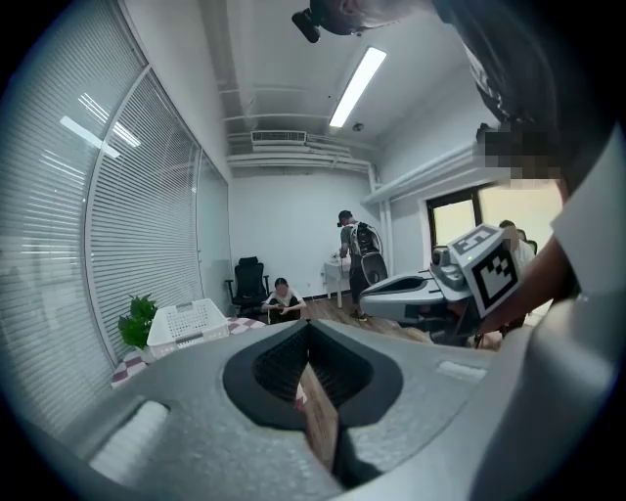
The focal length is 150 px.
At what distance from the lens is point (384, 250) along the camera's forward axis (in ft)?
10.178

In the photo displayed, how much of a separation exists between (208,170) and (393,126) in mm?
3335

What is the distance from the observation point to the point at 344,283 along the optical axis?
9.950 feet

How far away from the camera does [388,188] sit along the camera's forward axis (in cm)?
231.9

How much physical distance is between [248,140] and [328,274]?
3058 millimetres

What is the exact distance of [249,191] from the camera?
2701 mm

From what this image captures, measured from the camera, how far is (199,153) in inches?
50.09

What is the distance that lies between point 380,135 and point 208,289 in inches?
158.51

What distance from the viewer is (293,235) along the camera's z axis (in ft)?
9.505

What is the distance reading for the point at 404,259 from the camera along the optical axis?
274.8 cm

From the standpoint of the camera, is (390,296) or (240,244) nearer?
(390,296)

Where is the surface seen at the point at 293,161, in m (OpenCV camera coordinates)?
(-0.292, -1.603, 2.524)

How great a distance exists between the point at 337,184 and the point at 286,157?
4.313ft

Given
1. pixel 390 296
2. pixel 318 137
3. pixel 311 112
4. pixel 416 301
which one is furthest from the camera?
pixel 318 137

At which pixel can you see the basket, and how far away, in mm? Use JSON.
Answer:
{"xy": [186, 322], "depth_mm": 544}

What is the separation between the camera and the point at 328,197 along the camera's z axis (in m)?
3.080

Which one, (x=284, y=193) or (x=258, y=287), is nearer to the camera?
(x=258, y=287)

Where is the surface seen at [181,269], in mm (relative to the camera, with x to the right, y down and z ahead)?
(-1092, 187, 1023)
